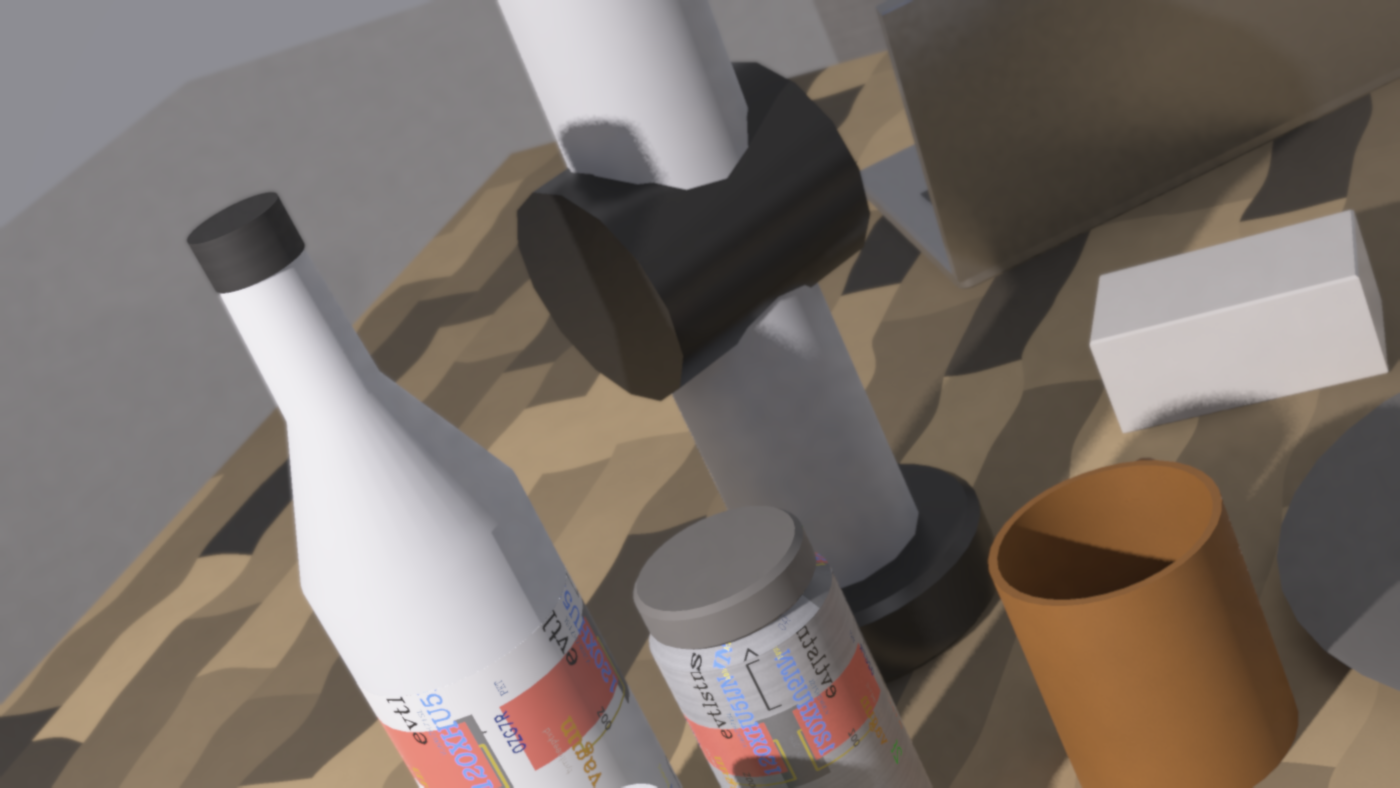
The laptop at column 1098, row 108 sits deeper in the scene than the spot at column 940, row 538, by 0.213 meters.
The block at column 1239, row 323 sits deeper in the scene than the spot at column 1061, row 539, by 0.143 meters.
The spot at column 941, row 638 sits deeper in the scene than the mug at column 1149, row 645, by 0.158 meters.
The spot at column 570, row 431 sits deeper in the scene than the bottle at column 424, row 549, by 0.519 meters.
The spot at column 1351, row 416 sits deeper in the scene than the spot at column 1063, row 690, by 0.165 meters.
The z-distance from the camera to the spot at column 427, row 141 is 4.745 meters.
